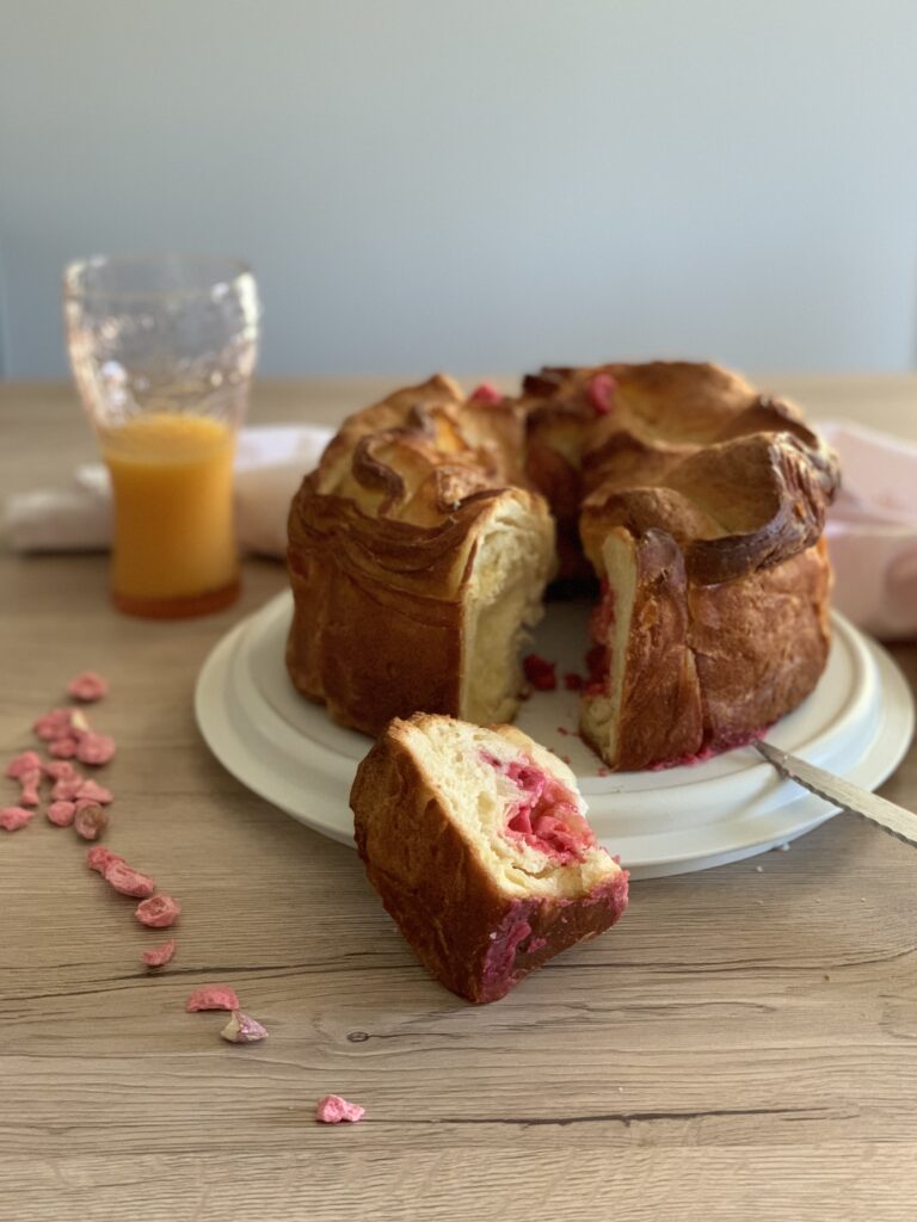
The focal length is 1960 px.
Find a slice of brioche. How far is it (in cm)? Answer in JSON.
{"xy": [480, 851], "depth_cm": 63.3}
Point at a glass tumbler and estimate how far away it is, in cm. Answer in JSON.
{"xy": [166, 415], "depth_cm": 89.5}
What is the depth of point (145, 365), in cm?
88.9
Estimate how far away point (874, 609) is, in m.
0.86
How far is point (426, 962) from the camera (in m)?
0.65
